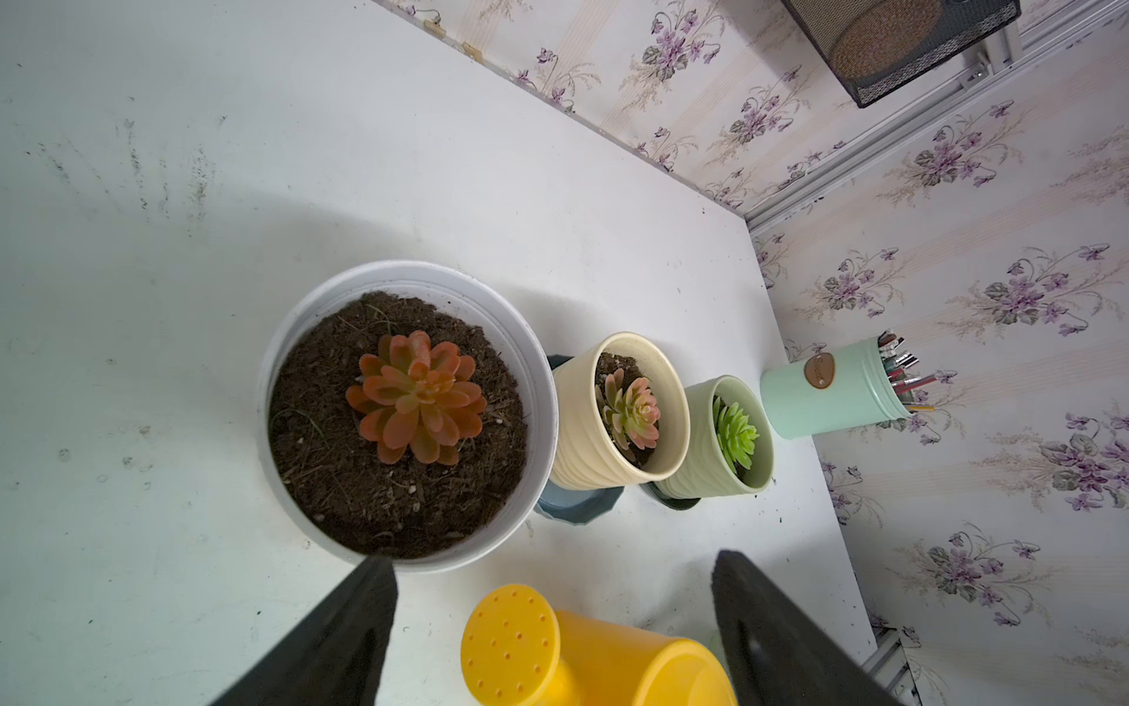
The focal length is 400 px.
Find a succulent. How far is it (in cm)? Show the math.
Location: (421, 405)
Edge pixels: (415, 456), (417, 330)
Apparent size = sqrt((417 - 415)^2 + (456 - 330)^2) = 126 px
Actual size ≈ 5.6 cm
Depth = focal length * actual size / apparent size = 400 * 5.6 / 126 = 17.8 cm
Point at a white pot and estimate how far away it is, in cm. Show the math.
Location: (590, 464)
Edge pixels: (620, 333), (620, 485)
Apparent size = 485 - 333 = 152 px
Actual size ≈ 10.4 cm
Depth = focal length * actual size / apparent size = 400 * 10.4 / 152 = 27.4 cm
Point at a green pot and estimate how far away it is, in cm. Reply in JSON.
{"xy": [703, 476], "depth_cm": 35.2}
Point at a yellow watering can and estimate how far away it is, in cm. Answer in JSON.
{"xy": [543, 655], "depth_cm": 17.3}
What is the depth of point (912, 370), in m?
0.657
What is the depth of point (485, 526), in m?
0.190
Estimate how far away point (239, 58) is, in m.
0.295
